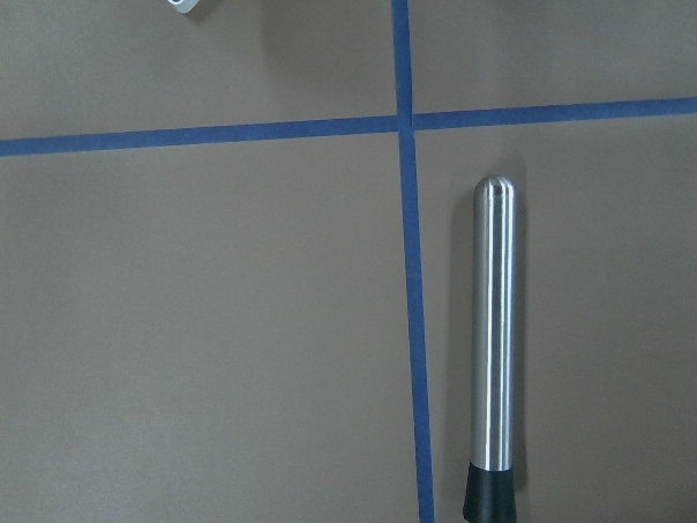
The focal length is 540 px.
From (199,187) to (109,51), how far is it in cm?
9.7

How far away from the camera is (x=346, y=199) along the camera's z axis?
13.00 inches

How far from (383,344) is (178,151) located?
17.4 centimetres

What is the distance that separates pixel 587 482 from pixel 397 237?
0.655 feet

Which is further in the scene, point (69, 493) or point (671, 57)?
point (69, 493)

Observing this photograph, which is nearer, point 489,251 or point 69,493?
point 489,251

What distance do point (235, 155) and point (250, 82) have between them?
4.4cm

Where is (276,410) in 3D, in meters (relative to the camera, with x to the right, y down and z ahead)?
(-0.046, 0.095, 0.342)

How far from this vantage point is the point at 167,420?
0.343m

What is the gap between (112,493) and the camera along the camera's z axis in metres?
0.348

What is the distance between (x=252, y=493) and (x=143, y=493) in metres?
0.070

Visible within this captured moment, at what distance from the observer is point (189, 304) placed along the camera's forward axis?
1.105 ft

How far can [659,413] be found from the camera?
33.9cm

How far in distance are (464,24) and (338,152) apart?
4.20 inches

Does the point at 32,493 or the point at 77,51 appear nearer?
the point at 77,51

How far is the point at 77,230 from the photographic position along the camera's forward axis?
33.4 centimetres

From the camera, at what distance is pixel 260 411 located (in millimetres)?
342

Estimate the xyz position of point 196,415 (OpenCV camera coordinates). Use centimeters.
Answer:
(-9.7, 9.8, 34.3)

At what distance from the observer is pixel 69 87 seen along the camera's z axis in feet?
1.070

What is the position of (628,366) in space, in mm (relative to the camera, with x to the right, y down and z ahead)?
(176, 66, 337)

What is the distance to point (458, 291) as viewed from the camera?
0.334m
